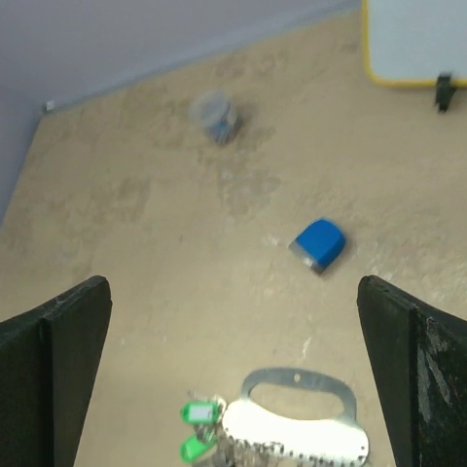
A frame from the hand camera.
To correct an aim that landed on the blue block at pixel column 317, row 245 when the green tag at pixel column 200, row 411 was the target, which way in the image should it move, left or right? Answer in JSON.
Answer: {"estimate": "left"}
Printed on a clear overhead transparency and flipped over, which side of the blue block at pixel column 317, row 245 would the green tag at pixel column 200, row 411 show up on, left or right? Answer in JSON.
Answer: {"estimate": "right"}
